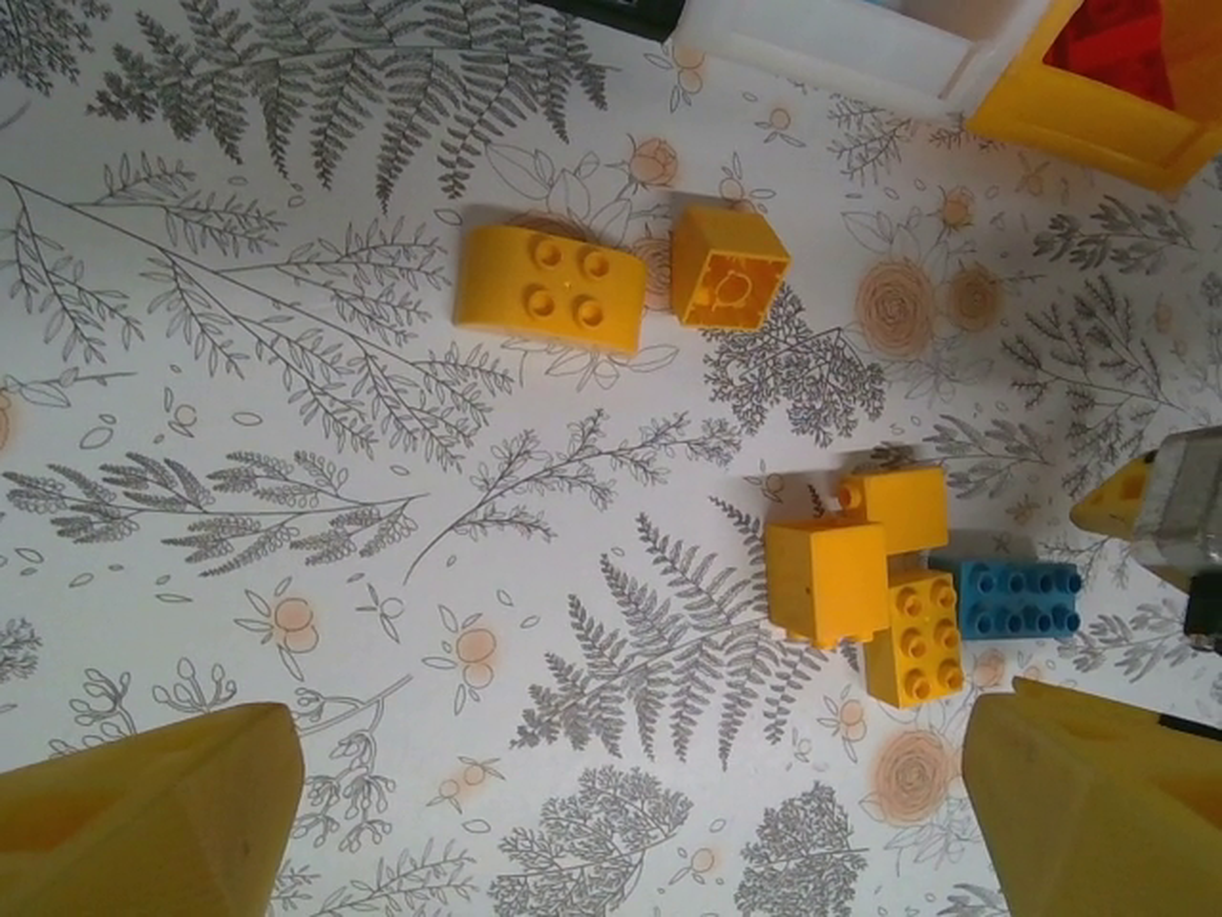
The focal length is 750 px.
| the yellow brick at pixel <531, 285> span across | 3.2 centimetres |
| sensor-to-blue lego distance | 30.1 centimetres |
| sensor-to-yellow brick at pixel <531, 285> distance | 23.4 centimetres |
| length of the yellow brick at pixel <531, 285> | 6.1 centimetres |
